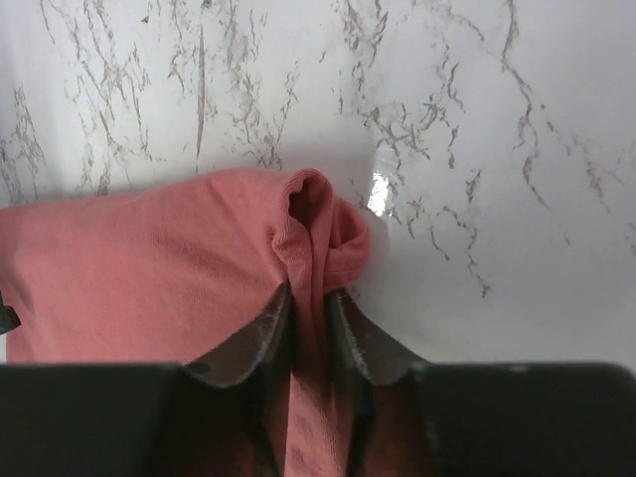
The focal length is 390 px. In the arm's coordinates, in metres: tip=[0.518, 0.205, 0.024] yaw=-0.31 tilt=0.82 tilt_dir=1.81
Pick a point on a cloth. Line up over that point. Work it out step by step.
Cloth: at (149, 275)
Where the gripper would land: (322, 287)
Error right in the image ≈ -0.074 m
Error up in the image ≈ 0.001 m
Image right, in the arm's axes = (cos(yaw), sin(yaw)) = (cos(-0.31), sin(-0.31)) = (0.952, -0.305)
Image up, in the arm's axes = (-sin(yaw), cos(yaw)) = (0.305, 0.952)
Move = error right * image right + error up * image up = -0.074 * (0.952, -0.305) + 0.001 * (0.305, 0.952) = (-0.070, 0.024) m
Target = tip + move = (0.518, 0.205) + (-0.070, 0.024) = (0.448, 0.229) m
Distance to move = sqrt((-0.070)^2 + 0.024^2) = 0.074 m
Lined up before moving (within 0.02 m)? 0.074 >= 0.02, so no
